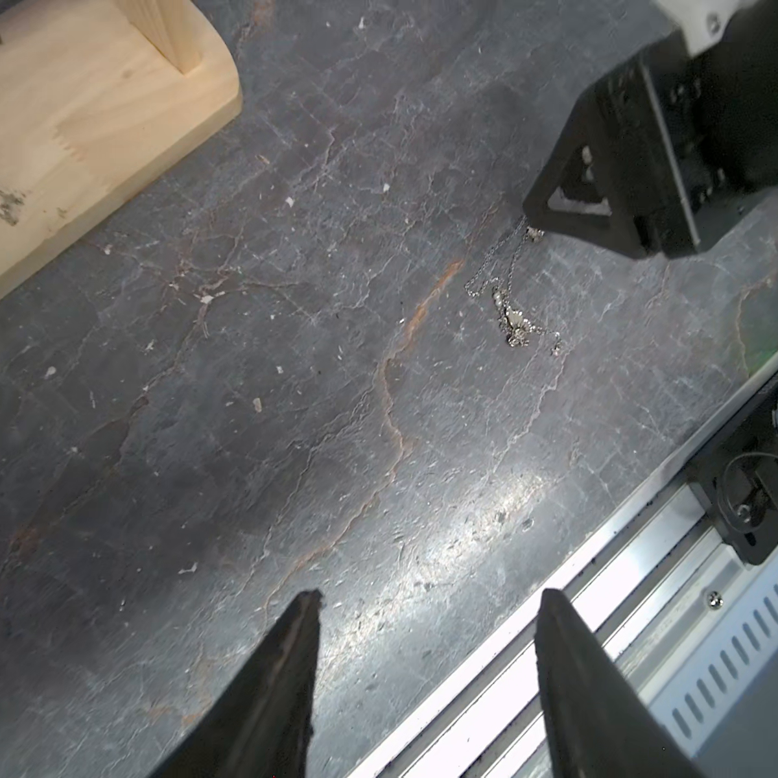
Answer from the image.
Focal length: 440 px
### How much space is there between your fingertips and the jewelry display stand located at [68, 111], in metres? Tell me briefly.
Roughly 0.254 m.

